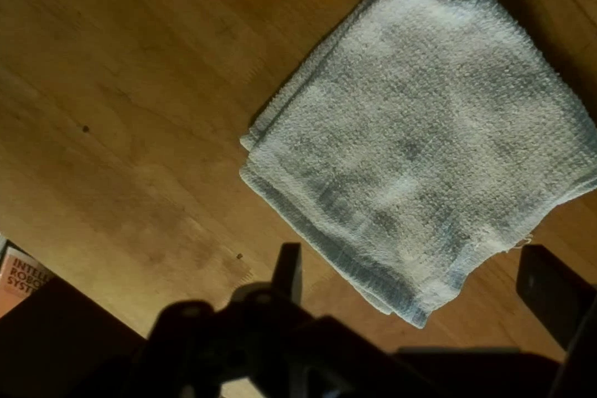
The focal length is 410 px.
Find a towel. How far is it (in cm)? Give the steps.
Pixel: (422, 141)
Edge pixels: (320, 253), (531, 42)
Span in pixels = √((531 − 320)² + (253 − 42)²) = 298 px
True span ≈ 20.8 cm
Depth = focal length × true span ÷ span in pixels = 410 × 20.8 ÷ 298 = 28.6 cm
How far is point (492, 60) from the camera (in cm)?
25.4
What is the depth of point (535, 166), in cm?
27.2
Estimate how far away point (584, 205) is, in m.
0.30
